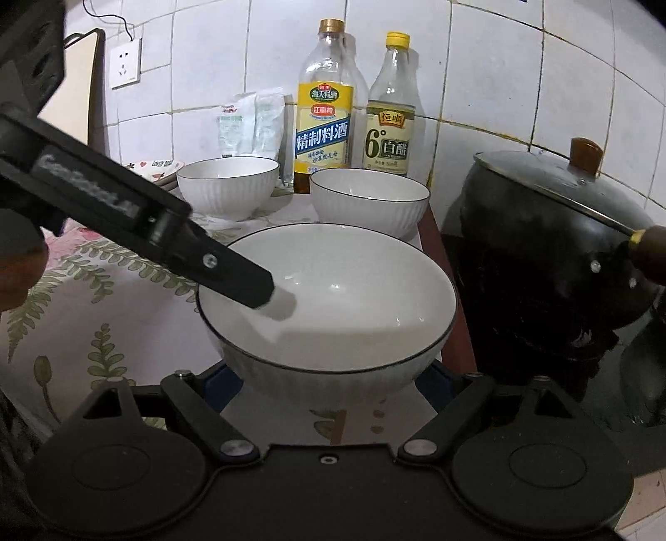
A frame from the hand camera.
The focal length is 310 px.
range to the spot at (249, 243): 6 in.
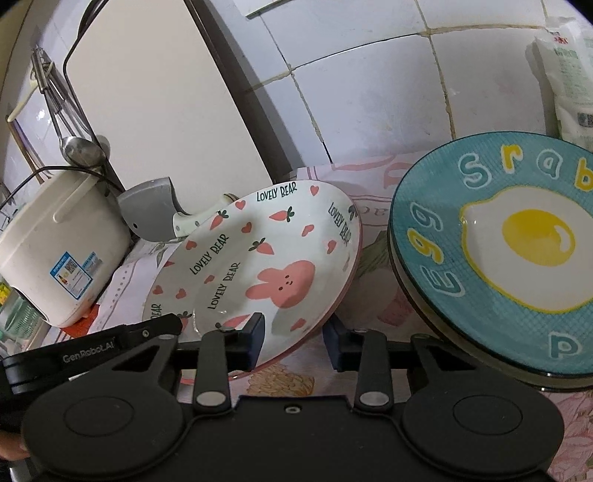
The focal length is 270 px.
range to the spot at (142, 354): 3 in.
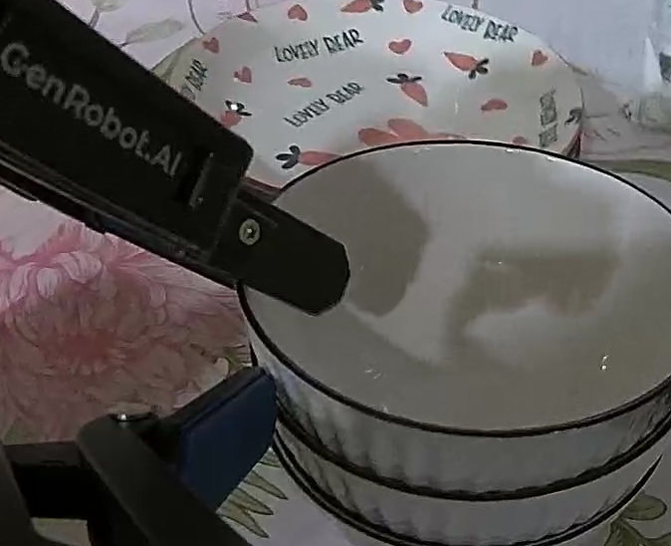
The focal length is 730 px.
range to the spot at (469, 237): 8 in.
